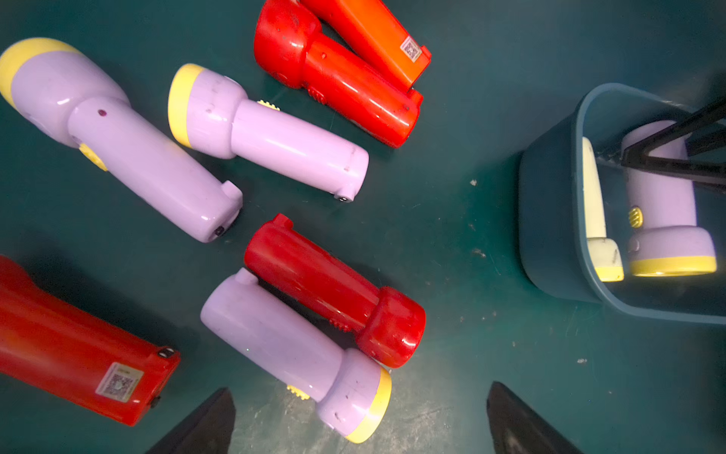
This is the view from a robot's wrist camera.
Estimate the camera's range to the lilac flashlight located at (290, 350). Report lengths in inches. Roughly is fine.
roughly 6 inches
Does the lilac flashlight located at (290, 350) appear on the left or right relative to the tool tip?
left
